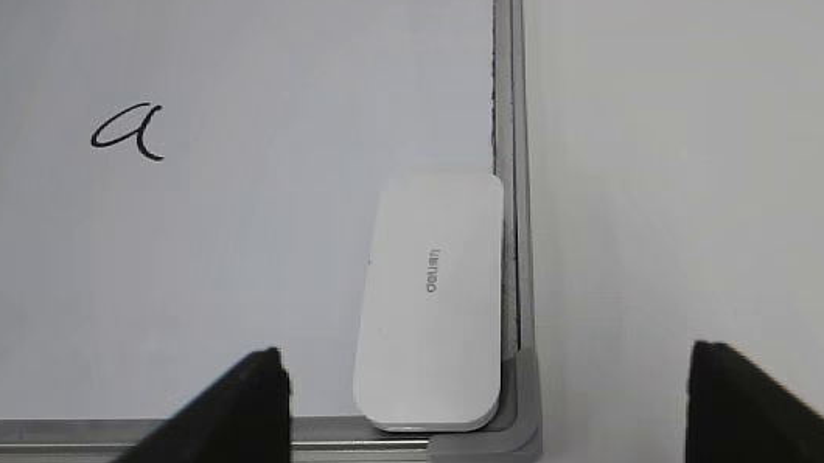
Give your best guess for how wide the white eraser at pixel (x=428, y=373) is. Use cm.
Answer:
6.4 centimeters
What depth does the camera see the white eraser at pixel (x=428, y=373) at (cm)?
Answer:
33.3 centimeters
